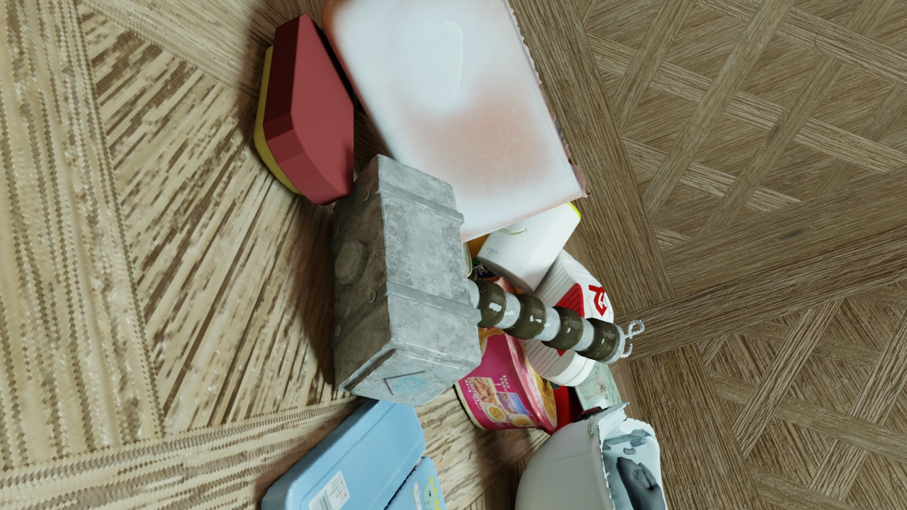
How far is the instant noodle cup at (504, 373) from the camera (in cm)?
73.5
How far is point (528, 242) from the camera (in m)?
0.724
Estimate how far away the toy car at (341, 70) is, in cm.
69.4
